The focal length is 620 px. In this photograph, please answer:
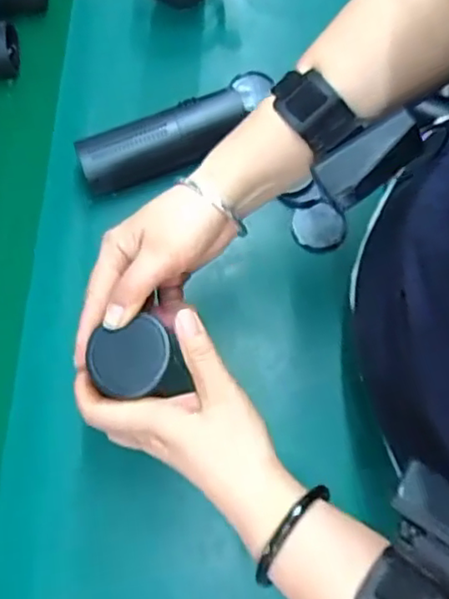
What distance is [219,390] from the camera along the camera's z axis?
0.381m

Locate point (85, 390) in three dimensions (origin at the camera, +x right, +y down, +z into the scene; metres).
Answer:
(-0.087, 0.054, 0.394)

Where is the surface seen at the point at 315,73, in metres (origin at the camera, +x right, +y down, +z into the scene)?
(0.058, -0.144, 0.381)

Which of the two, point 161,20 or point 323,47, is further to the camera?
point 161,20

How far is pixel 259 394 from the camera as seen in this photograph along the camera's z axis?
568 mm

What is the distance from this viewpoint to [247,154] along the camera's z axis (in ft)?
1.299

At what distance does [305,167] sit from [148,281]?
0.414 feet

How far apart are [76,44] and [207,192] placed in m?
0.414

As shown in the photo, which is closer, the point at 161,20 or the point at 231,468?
the point at 231,468

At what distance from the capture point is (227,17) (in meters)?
0.632

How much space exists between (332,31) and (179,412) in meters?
0.258

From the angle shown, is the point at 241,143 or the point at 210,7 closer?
the point at 241,143

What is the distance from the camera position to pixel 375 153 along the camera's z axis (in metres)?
0.370

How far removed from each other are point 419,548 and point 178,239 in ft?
0.687

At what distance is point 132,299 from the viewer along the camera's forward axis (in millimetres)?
385

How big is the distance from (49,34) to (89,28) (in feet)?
0.160

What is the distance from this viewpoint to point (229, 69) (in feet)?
2.053

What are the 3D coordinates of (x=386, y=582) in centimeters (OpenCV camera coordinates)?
(7.5, 12.9, 32.4)

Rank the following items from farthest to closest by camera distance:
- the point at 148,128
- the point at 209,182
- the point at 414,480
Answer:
1. the point at 148,128
2. the point at 209,182
3. the point at 414,480

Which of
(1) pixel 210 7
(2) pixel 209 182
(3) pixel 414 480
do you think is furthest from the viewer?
(1) pixel 210 7

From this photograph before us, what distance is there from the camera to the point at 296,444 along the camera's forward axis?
1.849 feet

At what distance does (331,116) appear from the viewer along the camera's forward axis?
0.380 m

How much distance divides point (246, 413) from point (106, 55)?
1.667 feet
